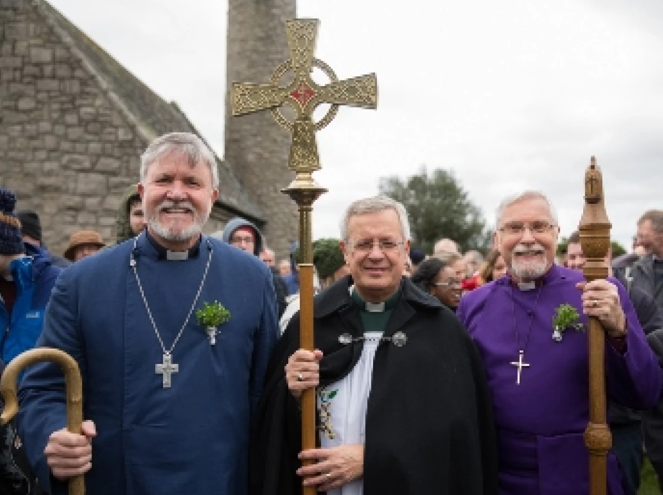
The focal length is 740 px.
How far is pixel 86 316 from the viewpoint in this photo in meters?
3.11

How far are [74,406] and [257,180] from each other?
1685 cm

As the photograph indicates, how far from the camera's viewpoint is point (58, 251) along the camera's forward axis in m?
11.8

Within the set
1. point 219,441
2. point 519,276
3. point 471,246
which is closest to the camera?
point 219,441

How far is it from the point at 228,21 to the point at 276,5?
142 centimetres

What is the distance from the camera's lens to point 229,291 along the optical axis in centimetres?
329

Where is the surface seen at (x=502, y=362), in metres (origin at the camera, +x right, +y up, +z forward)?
(0.82, -0.55, 3.56)

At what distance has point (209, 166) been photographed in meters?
3.27

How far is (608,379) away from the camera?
3.48m

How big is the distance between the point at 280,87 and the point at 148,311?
115 centimetres

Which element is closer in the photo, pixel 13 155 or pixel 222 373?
pixel 222 373

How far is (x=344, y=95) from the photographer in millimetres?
3384

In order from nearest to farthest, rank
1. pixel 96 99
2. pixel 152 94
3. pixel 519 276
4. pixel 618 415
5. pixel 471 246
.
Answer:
pixel 519 276, pixel 618 415, pixel 96 99, pixel 152 94, pixel 471 246

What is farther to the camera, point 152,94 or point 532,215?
point 152,94

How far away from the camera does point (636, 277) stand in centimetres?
644

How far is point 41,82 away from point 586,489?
1092cm

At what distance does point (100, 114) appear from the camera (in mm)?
11657

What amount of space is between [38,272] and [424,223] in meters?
43.8

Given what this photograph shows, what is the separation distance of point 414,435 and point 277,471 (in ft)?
2.08

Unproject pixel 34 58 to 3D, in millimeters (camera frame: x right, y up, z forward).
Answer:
(-4725, 3009, 11806)

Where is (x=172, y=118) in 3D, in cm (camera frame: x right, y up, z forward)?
(-366, 296, 1707)

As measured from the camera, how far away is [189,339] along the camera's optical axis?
10.2 ft

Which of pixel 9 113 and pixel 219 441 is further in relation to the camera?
pixel 9 113
